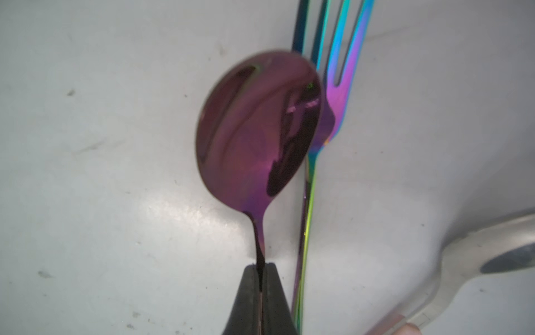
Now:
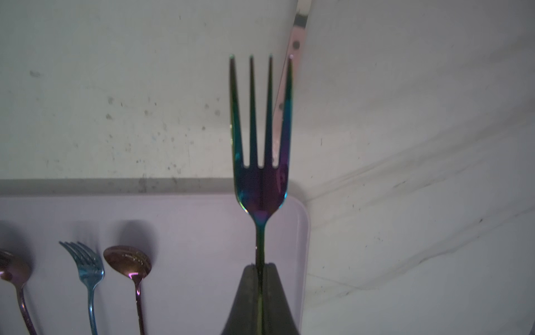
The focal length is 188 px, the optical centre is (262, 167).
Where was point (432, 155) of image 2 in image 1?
out of view
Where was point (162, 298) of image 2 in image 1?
out of view
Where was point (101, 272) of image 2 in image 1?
out of view
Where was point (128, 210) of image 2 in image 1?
out of view
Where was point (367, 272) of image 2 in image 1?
out of view
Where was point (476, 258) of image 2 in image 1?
out of view
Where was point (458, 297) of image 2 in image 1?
out of view
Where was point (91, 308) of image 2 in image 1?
out of view
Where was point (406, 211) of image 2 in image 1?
out of view
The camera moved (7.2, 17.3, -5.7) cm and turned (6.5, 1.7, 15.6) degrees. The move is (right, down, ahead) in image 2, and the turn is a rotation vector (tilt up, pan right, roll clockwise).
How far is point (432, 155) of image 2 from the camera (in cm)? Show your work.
Same point in image 1: out of view, so can't triangulate
Estimated depth ≈ 20.1 cm
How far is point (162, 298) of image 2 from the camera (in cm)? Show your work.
Same point in image 1: out of view, so can't triangulate
Estimated depth ≈ 20.5 cm
